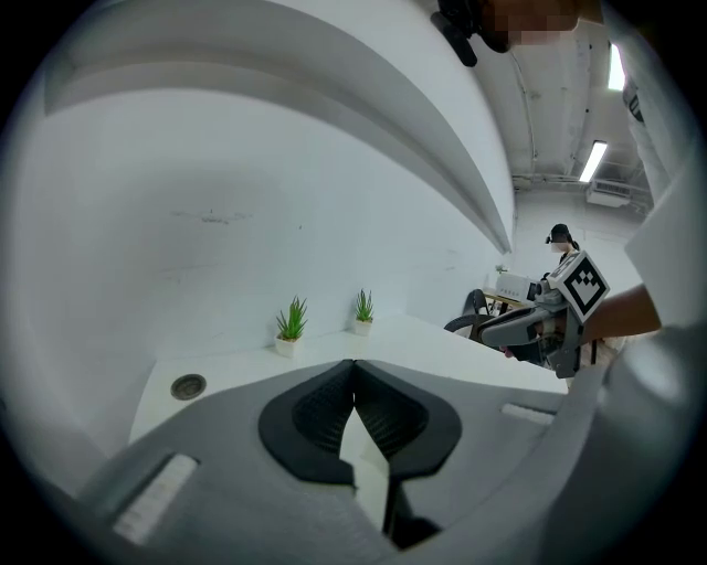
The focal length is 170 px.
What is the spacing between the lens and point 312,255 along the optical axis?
39.2 centimetres

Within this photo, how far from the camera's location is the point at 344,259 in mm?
451

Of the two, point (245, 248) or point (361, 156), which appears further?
point (361, 156)

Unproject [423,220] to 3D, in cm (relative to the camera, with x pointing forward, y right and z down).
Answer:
(65.7, 29.8, -25.9)

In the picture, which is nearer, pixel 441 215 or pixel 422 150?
pixel 422 150

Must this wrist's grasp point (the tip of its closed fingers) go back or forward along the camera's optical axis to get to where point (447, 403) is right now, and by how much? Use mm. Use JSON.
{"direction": "back", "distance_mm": 60}

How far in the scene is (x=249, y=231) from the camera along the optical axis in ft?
0.975

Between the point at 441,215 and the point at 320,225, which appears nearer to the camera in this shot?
the point at 320,225

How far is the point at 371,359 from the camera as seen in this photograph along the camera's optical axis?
14.63 inches

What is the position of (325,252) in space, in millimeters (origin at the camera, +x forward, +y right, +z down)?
(412, -72, -72)

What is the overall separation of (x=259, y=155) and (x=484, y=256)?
6.740 feet

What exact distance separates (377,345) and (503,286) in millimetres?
1748

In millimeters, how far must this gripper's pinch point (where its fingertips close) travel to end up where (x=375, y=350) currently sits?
327

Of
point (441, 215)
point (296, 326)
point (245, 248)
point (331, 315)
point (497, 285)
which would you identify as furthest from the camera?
point (497, 285)

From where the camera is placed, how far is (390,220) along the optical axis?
1.751 feet

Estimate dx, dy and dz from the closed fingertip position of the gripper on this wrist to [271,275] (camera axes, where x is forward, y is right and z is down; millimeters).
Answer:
(232, -188, -65)

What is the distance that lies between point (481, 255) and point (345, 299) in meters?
1.633

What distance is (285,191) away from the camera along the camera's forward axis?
324 mm

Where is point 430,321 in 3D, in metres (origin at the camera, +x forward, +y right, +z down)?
(0.889, 0.437, 0.234)

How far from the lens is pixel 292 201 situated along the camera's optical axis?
0.337 meters

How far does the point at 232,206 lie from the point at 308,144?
0.756ft

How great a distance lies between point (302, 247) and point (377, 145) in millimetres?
410

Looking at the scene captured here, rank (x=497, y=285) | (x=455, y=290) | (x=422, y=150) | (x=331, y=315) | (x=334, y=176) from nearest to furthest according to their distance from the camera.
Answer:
(x=334, y=176) → (x=331, y=315) → (x=422, y=150) → (x=455, y=290) → (x=497, y=285)

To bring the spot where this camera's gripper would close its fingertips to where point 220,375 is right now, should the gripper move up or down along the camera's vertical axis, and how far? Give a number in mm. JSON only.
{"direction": "down", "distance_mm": 127}

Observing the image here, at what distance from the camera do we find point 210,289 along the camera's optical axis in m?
0.270

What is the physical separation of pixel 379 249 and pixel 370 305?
7.01 inches

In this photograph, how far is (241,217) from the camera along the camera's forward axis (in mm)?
283
